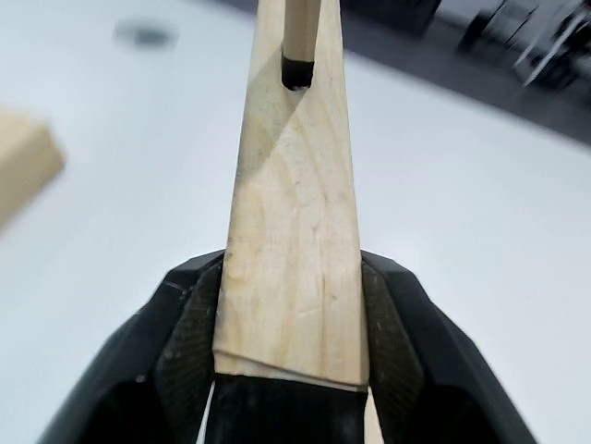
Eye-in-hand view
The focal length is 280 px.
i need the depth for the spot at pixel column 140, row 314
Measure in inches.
It's about 2.4 in away.

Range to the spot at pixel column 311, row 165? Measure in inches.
3.9 in or so.

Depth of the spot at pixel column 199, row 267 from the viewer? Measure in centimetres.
Maybe 7.5 cm.

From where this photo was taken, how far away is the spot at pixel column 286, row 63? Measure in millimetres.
I'd say 102 mm.

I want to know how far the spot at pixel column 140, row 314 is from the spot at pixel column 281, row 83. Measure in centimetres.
It comes to 9.6 cm.

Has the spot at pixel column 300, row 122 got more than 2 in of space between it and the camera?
Yes.

